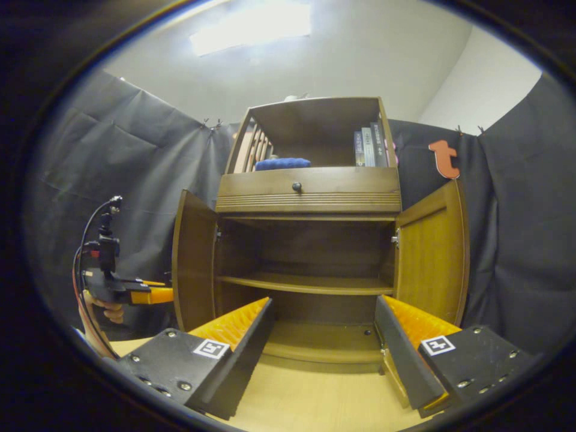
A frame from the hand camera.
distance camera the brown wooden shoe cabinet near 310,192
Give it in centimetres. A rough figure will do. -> about 51 cm
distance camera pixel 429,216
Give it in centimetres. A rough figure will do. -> about 25 cm
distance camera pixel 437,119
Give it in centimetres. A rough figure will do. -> about 143 cm
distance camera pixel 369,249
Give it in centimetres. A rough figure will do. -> about 76 cm
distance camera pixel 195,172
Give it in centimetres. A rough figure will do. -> about 99 cm
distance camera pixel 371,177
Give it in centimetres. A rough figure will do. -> about 48 cm
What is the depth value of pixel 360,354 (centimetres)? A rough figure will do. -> about 41 cm
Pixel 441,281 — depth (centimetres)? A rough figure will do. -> about 19 cm
